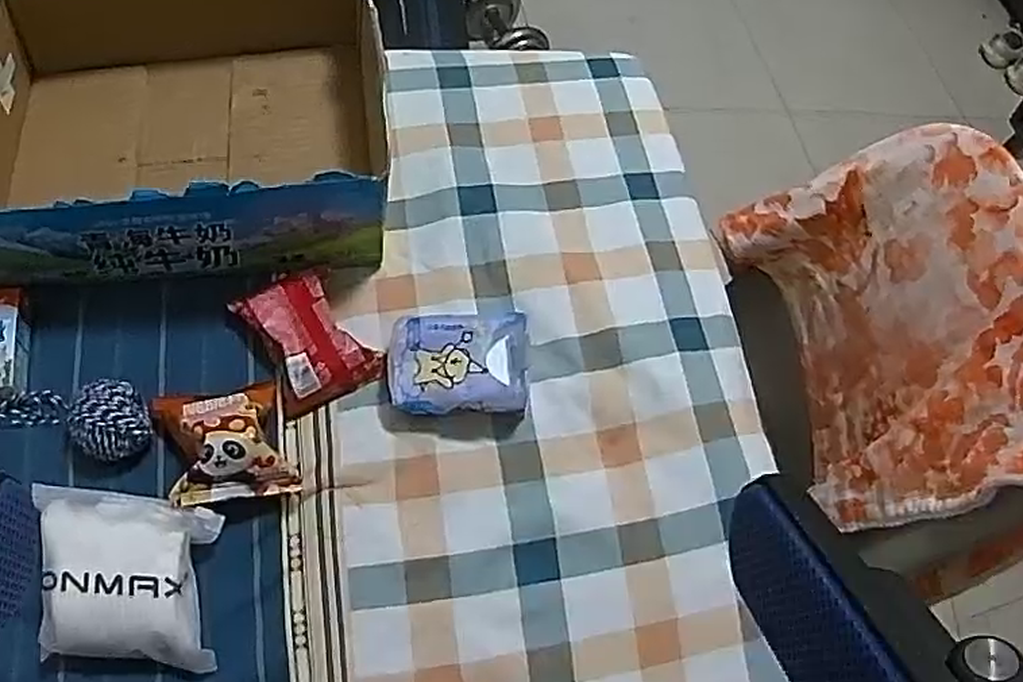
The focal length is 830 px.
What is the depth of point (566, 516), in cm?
52.4
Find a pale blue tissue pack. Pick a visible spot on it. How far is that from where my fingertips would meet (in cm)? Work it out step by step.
Where the fingertips would meet: pixel (399, 469), depth ≈ 12.9 cm
Pale blue tissue pack: pixel (460, 365), depth ≈ 56.3 cm
Ahead = object depth - fingertip depth = 56.3 - 12.9 = 43.4 cm
Right of the fingertips ≈ 4.6 cm
Down from the fingertips ≈ 4.9 cm
Straight-line distance = sqrt(ahead^2 + right^2 + down^2) = sqrt(43.4^2 + 4.6^2 + 4.9^2) = 43.9 cm
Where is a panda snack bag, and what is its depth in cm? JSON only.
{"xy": [231, 442], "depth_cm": 51.0}
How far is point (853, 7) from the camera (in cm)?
198.1
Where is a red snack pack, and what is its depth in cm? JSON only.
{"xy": [309, 358], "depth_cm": 56.2}
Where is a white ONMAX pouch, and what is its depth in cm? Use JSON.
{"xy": [120, 588], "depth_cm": 45.2}
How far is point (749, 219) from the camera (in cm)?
79.6
